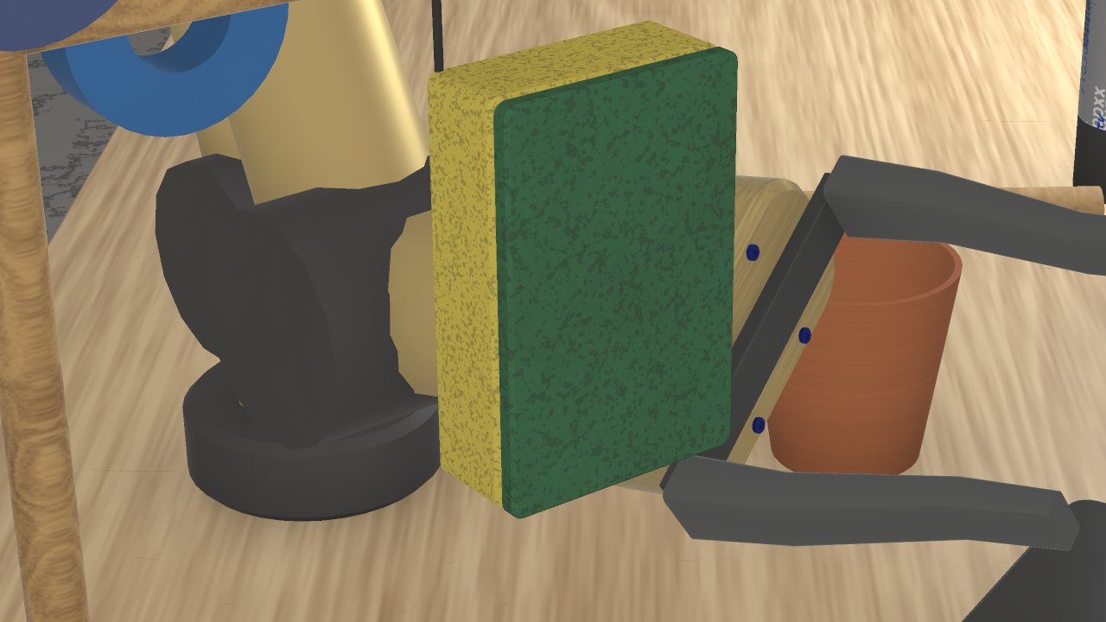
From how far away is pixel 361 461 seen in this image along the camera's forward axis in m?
0.963

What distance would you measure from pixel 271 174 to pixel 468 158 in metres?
0.253

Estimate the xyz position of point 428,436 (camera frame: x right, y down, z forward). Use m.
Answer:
(-0.051, 0.051, 0.987)

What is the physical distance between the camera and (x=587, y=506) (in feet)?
3.213

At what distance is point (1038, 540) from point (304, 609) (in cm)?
36.3

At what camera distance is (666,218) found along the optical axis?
584 mm

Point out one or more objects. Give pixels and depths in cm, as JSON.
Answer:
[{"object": "cup", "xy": [869, 361], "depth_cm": 96.0}]

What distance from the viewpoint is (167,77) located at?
0.663 meters

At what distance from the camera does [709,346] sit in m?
0.607

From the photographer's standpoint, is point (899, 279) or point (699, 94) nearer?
point (699, 94)

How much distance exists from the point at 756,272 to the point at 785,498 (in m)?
0.084

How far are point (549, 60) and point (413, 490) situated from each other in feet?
1.429

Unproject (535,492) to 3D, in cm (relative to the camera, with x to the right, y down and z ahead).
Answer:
(-0.4, 4.4, 58.7)

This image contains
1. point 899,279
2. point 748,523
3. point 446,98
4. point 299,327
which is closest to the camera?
point 446,98

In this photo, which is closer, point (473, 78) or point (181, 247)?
point (473, 78)

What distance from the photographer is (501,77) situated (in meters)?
0.563

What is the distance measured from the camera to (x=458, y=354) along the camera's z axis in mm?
588

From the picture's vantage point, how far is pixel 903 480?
64.2 cm
